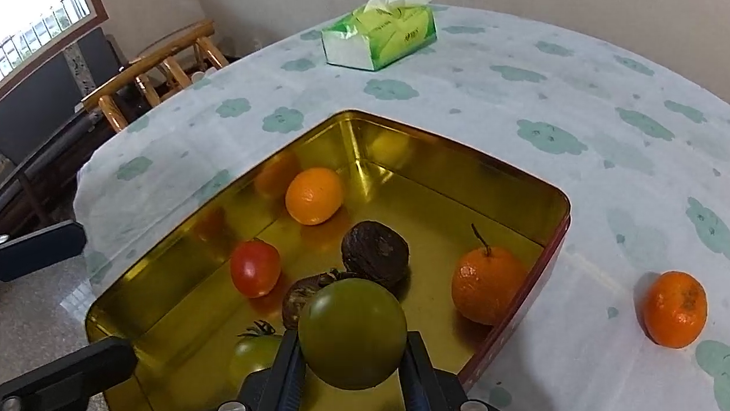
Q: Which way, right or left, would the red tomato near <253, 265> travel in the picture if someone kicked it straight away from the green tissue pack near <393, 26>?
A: Left
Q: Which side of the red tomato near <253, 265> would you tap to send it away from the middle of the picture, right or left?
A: Right
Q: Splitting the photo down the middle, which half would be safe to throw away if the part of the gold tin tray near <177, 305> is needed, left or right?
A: Right
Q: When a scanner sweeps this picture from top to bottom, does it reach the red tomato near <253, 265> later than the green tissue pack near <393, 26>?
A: Yes
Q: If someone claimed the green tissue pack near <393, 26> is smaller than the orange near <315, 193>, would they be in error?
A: Yes
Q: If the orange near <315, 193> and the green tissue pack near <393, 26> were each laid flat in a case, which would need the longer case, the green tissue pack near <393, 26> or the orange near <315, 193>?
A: The green tissue pack
